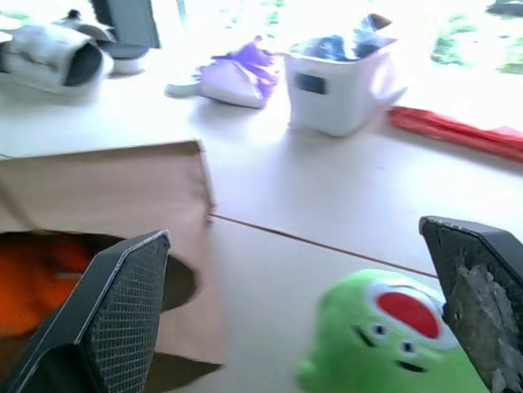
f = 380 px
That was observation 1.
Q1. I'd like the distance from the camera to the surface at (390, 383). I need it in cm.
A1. 18.0

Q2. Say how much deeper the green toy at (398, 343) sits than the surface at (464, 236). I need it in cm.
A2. 10.2

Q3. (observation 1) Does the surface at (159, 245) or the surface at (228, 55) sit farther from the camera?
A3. surface at (228, 55)

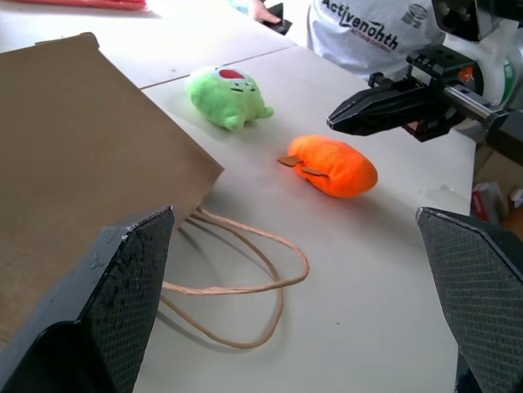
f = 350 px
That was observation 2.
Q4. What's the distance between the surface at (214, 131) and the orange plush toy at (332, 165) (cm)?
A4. 13.5

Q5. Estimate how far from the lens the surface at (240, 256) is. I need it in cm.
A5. 26.4

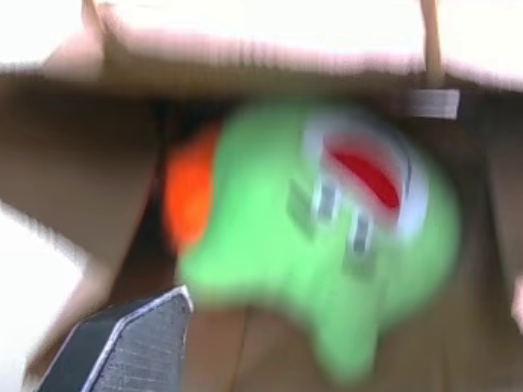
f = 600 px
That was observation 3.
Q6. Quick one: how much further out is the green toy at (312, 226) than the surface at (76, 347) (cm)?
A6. 9.7

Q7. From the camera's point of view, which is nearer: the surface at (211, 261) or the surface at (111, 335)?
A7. surface at (111, 335)

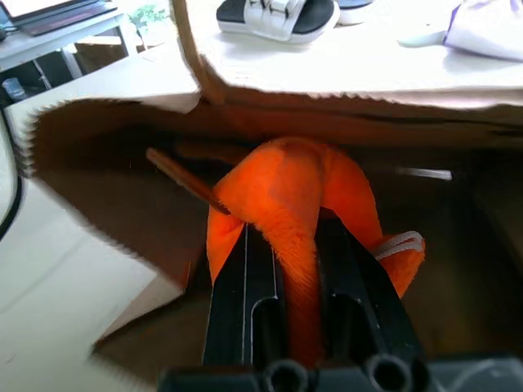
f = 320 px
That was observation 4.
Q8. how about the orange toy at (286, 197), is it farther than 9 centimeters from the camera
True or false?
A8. False

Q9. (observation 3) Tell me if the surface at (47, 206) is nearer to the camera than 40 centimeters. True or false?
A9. True

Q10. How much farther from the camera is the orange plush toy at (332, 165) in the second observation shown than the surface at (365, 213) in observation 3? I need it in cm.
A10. 16.0

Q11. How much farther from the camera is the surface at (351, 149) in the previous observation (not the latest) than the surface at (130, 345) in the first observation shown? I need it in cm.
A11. 10.1

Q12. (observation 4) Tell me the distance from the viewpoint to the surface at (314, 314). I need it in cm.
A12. 6.2

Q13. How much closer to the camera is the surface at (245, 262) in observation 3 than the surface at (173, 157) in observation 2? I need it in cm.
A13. 10.4

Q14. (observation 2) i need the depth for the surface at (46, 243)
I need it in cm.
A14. 18.4

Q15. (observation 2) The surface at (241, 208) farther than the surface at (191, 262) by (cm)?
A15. 5.9

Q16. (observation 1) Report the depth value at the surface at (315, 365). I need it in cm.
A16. 20.1

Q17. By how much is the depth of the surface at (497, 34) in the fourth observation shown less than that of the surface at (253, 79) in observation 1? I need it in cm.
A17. 17.1

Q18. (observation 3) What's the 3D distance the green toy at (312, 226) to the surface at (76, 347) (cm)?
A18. 10.5

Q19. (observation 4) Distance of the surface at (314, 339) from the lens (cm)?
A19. 6.1

